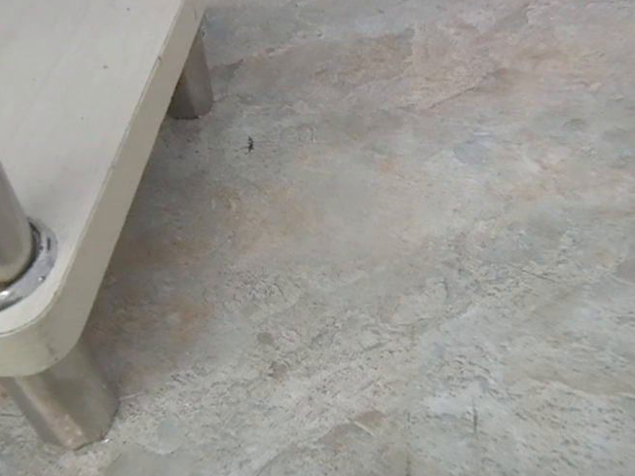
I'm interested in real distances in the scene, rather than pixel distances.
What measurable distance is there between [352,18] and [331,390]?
222 millimetres

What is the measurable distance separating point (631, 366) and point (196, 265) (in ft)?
0.509

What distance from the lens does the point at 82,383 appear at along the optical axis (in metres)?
0.186

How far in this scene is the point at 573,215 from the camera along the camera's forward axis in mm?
250

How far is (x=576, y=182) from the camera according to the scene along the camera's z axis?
0.866ft

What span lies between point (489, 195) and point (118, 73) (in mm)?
144

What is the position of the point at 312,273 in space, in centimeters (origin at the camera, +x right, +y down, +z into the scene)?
(-0.2, 1.3, 24.1)

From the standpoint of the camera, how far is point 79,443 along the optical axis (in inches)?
7.83

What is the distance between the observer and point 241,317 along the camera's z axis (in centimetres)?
22.9

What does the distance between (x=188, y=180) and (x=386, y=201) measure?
0.084 m

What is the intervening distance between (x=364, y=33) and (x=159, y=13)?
0.458 feet

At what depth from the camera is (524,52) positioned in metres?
0.330

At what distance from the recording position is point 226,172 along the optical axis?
0.284 meters

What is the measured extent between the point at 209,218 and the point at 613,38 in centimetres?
22.1

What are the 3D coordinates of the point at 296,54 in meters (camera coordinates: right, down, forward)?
(-0.011, -0.087, 0.344)

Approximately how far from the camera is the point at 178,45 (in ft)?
0.790

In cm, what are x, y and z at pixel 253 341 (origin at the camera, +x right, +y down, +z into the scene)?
(-2.2, 3.4, 22.2)

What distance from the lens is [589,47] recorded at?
328 mm
